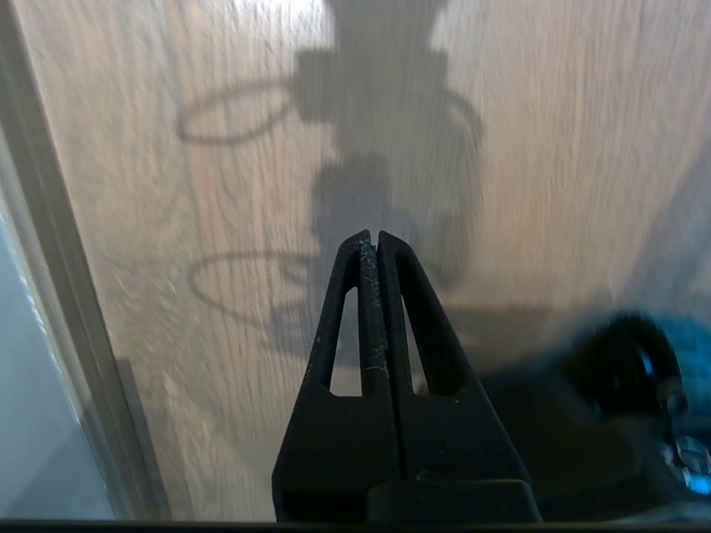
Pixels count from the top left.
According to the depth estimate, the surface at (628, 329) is 51 centimeters from the camera.
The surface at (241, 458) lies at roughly 67 centimeters from the camera.
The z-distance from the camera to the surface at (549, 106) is 42 centimeters.
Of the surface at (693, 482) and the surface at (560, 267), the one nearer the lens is the surface at (693, 482).
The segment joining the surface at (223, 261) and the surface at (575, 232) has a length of 35 centimeters.
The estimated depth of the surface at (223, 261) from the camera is 49 centimeters.
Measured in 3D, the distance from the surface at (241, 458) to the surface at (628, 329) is 51 centimeters.
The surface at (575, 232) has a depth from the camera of 49 centimeters.
